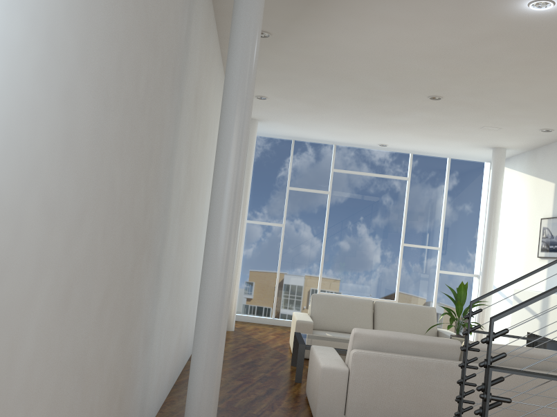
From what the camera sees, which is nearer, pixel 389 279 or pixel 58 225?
pixel 58 225

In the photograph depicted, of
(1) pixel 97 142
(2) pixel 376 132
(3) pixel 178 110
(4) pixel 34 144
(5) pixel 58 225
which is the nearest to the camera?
(4) pixel 34 144

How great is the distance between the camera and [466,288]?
4.81 meters

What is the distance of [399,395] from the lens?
11.2 ft

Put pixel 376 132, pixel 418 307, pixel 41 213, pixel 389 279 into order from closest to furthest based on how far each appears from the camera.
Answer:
1. pixel 41 213
2. pixel 418 307
3. pixel 376 132
4. pixel 389 279

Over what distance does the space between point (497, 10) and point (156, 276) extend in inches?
92.3

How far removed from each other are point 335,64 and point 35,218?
3.81 metres

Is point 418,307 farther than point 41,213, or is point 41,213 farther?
point 418,307

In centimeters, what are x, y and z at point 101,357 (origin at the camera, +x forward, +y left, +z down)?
(182, 53, 45)

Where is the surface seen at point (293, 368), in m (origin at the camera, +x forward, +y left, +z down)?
(5.04, -0.12, 1.32)

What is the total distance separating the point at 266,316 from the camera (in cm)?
788

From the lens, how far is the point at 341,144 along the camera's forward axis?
312 inches

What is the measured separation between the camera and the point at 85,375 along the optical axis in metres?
1.66

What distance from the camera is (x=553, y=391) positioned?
346 cm

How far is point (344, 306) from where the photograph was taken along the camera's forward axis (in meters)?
6.16

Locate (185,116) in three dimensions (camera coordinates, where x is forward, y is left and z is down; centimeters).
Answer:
(308, 47, -46)

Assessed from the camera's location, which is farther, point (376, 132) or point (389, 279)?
point (389, 279)

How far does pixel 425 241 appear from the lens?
8.04 m

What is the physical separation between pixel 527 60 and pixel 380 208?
401 centimetres

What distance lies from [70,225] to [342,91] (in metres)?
4.31

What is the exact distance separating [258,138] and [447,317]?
3.37 meters

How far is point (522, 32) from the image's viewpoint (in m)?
3.70

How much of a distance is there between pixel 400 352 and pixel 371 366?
0.21 m
